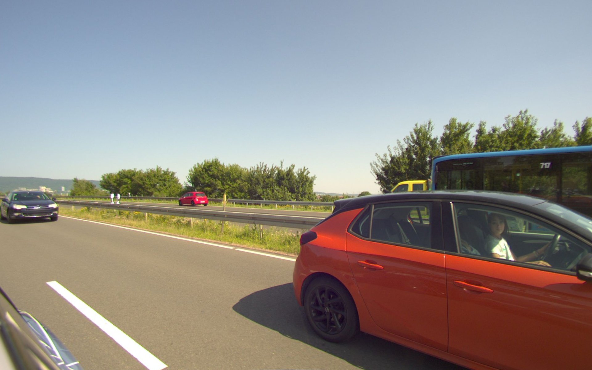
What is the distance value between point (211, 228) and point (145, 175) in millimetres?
48819

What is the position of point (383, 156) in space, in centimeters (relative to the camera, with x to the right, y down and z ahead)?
(753, -221, 2515)

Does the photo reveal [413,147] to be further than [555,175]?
Yes

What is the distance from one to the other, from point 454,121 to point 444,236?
75.7 ft

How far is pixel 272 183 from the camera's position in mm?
35654

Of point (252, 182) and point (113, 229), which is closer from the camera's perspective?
point (113, 229)

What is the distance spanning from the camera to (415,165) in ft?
79.6

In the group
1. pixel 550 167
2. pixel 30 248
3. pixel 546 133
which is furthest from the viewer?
pixel 546 133

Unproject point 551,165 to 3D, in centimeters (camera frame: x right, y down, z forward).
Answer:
(813, -56, 961)

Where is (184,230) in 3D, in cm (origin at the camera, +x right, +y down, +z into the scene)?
(-414, 173, 1189)

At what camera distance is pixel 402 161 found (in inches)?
969

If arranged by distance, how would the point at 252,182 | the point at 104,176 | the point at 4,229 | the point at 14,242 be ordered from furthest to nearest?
the point at 104,176 → the point at 252,182 → the point at 4,229 → the point at 14,242

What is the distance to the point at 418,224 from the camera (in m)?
3.67

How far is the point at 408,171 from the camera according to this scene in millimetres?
24600

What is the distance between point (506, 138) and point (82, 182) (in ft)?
289

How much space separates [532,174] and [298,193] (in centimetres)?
2467

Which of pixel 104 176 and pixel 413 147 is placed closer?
pixel 413 147

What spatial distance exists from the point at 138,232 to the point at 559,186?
1413cm

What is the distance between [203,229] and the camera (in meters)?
11.3

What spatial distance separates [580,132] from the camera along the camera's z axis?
21710 mm

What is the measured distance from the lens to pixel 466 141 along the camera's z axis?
79.3 ft

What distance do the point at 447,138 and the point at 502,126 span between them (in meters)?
3.85

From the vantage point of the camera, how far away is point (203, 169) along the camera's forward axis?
41885mm
